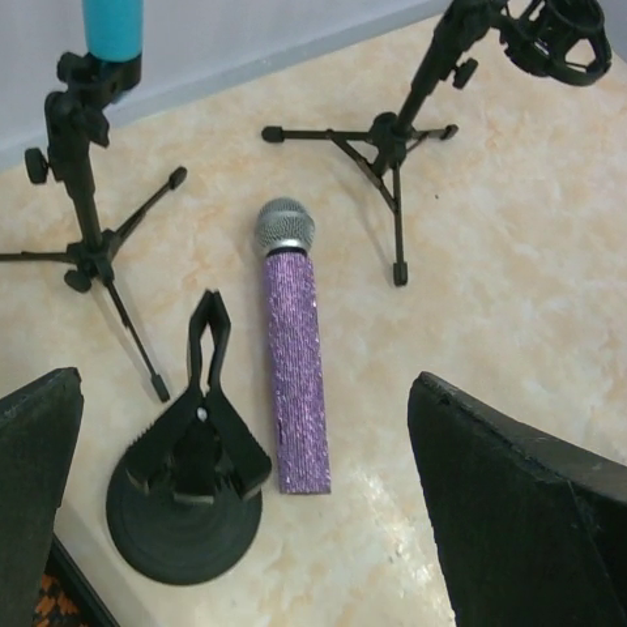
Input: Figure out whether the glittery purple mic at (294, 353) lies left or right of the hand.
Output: Right.
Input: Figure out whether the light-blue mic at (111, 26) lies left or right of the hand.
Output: Left.
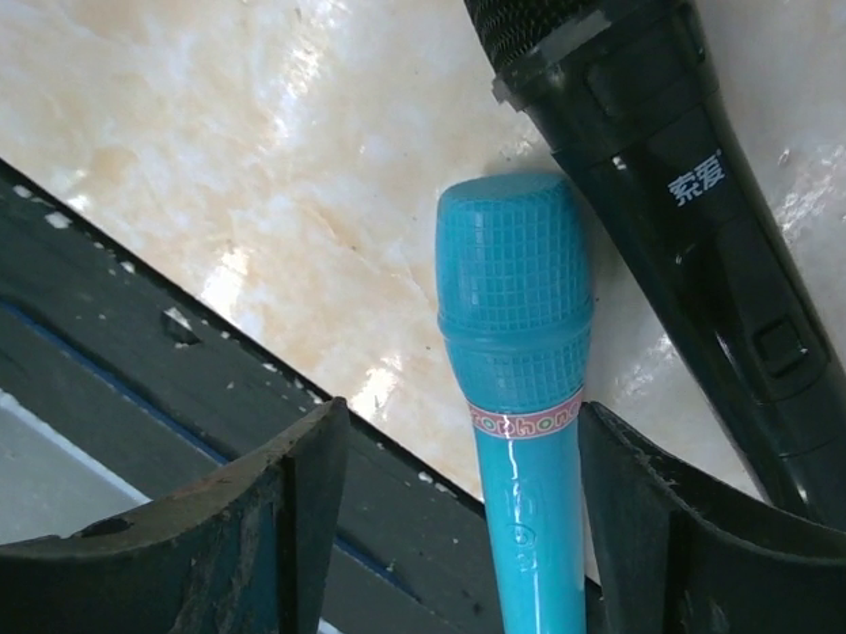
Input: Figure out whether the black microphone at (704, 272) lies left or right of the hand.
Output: Right.
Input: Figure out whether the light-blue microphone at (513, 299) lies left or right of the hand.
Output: Right.
